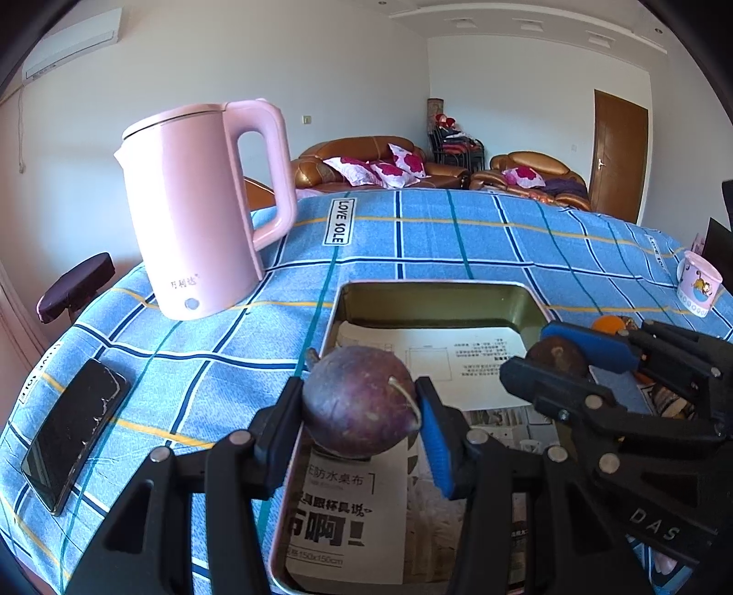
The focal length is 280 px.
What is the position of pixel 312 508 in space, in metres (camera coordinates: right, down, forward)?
(-0.022, 0.096, 0.112)

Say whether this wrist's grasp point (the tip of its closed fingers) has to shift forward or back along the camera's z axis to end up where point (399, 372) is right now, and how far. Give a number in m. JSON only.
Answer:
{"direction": "back", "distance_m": 0.029}

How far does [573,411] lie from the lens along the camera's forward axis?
0.07 m

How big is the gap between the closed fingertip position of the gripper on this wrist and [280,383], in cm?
8.4

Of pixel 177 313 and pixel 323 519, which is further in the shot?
pixel 177 313

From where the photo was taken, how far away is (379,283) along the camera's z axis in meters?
0.21

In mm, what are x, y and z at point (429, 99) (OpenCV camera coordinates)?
(1123, -3372, 3368)

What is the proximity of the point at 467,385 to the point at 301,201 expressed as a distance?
0.35 m

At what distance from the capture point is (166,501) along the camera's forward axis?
1.80 inches

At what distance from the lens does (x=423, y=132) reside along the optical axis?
11.508ft

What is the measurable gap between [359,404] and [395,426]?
0.051ft

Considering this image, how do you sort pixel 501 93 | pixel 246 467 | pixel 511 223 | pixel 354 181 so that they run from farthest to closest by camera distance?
pixel 501 93 → pixel 354 181 → pixel 511 223 → pixel 246 467

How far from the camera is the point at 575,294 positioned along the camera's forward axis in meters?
0.25

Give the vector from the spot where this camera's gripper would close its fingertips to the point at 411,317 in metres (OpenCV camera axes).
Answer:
(0.044, -0.031, 0.097)

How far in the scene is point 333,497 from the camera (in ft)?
0.39

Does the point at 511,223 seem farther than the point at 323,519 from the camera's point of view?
Yes

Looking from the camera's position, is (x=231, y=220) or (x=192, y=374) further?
(x=231, y=220)

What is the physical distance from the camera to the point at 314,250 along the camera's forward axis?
0.34 meters

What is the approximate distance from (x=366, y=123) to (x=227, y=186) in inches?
127.63

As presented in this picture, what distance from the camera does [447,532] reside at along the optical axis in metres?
0.10

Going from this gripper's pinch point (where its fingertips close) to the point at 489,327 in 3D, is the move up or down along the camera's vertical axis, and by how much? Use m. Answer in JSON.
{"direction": "up", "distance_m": 0.023}

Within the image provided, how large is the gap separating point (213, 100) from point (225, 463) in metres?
2.44

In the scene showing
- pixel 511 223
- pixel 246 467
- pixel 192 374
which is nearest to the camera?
pixel 246 467

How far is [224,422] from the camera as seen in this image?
16.0cm

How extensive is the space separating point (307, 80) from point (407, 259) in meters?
2.76

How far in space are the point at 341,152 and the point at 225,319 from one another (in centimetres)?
257.9

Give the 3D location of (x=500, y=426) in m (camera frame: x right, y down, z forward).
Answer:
(0.088, 0.071, 0.149)
